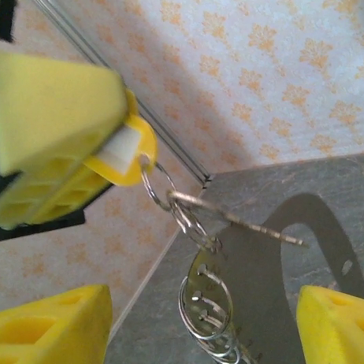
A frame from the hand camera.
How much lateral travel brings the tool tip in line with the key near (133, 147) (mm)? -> left by 22 mm
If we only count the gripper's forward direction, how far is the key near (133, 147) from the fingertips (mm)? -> 21 mm
